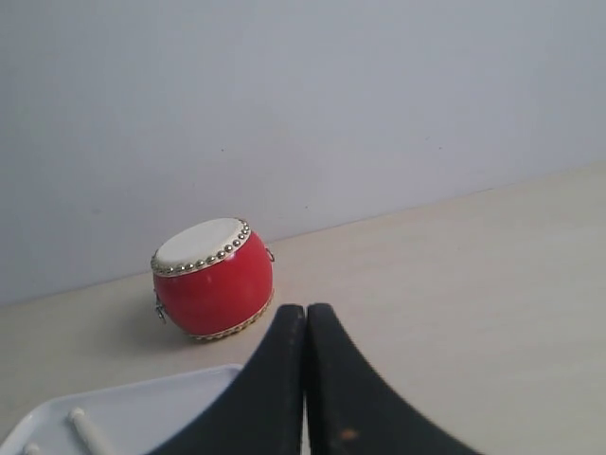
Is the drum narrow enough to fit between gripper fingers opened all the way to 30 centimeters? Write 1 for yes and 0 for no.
1
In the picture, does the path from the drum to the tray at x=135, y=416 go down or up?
down
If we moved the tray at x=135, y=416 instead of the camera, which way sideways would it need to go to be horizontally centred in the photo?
right
